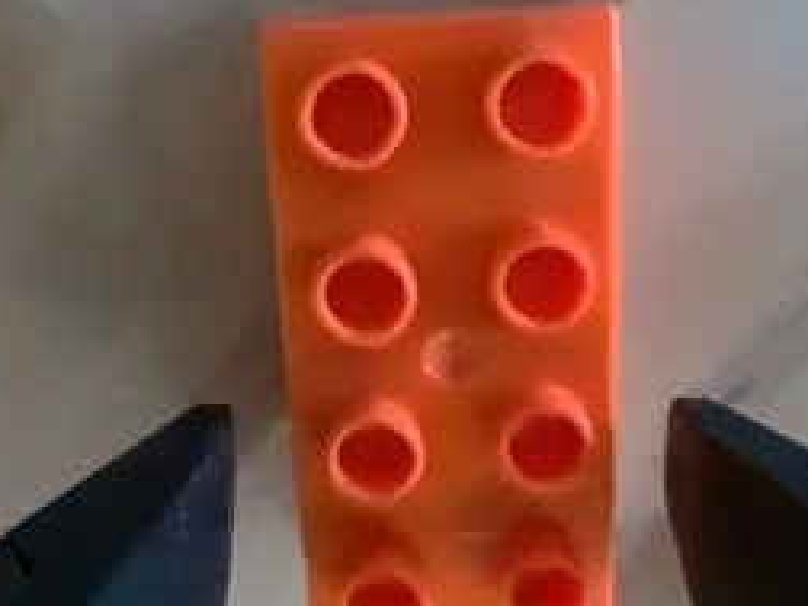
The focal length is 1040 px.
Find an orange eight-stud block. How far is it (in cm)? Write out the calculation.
Pixel: (440, 315)
Edge pixels: (284, 335), (617, 319)
Apparent span = sqrt((617 - 284)**2 + (335 - 319)**2) = 333 px
True span ~ 3.1 cm
Distance from the camera = focal length * true span / apparent span = 1040 * 3.1 / 333 = 9.7 cm
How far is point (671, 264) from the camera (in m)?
0.117
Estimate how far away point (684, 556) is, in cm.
10.1
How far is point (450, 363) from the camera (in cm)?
9.9
